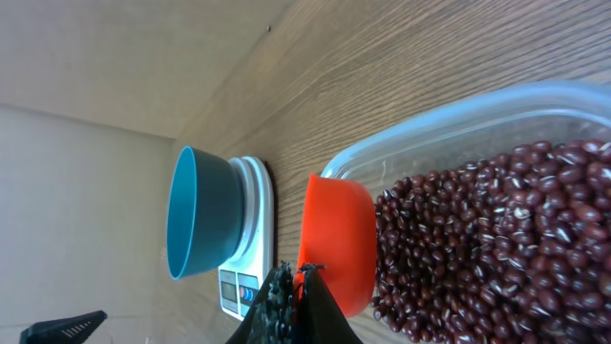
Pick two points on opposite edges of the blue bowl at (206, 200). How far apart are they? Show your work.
True size ≈ 13.8 cm
Opposite edges: (200, 273), (210, 155)
Size in pixels = sqrt((210 - 200)^2 + (273 - 155)^2) = 118 px
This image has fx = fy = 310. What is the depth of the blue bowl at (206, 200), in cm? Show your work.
Depth = focal length * true size / size in pixels = 310 * 13.8 / 118 = 36.3 cm
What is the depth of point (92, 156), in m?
1.013
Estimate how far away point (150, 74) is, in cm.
64.7
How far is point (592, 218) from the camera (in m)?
0.107
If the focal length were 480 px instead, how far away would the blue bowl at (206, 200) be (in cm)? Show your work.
Depth = focal length * true size / size in pixels = 480 * 13.8 / 118 = 56.1 cm
